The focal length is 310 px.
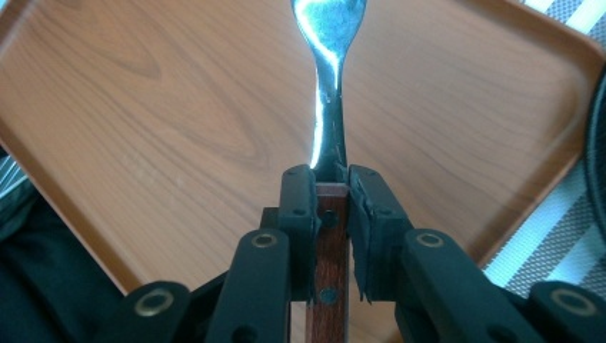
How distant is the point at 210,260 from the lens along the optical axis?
195mm

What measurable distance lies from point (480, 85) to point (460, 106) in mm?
15

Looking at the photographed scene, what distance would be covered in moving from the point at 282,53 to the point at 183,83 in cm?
7.2

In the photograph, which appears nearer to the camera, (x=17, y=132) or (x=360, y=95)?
(x=360, y=95)

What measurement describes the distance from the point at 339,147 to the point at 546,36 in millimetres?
140

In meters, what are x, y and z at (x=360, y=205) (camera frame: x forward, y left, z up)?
(0.084, -0.016, -0.009)

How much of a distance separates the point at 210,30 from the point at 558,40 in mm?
202

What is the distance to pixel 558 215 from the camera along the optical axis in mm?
153

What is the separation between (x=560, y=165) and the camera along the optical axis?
5.85 inches

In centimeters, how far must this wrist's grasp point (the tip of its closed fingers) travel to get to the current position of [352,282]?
8.3

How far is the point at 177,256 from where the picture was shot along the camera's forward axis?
0.660 ft

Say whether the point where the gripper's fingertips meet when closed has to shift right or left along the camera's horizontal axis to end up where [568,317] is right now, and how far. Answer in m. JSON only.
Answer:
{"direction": "right", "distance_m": 0.035}

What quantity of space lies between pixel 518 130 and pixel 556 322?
0.136 metres

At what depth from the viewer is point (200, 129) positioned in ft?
0.679

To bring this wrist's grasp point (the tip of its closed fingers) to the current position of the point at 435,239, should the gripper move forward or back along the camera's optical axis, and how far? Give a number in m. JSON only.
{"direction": "back", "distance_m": 0.042}

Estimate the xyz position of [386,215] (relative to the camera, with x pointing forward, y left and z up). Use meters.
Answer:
(0.074, -0.020, -0.010)

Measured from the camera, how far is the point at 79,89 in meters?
0.236

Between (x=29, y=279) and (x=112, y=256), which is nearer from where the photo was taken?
(x=112, y=256)

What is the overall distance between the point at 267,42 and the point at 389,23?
76mm

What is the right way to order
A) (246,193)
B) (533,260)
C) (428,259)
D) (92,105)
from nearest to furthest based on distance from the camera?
(428,259) < (533,260) < (246,193) < (92,105)

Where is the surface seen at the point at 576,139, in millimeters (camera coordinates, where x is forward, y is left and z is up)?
(149, -132, 15)

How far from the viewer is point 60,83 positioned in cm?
24.1

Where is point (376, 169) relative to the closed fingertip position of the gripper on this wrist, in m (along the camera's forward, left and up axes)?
(0.063, -0.033, 0.008)

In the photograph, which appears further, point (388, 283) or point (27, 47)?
point (27, 47)

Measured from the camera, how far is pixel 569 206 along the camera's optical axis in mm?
152

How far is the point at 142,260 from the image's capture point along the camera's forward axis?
8.16 inches

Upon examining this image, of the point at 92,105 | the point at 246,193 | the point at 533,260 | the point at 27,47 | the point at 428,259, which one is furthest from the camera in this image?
the point at 27,47
